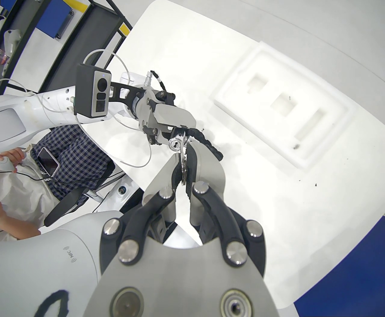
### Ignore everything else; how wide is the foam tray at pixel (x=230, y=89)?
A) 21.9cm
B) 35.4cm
A)

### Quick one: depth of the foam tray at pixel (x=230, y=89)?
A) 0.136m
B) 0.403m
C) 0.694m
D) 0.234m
B)

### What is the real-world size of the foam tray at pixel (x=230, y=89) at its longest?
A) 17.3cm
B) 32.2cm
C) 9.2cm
B)

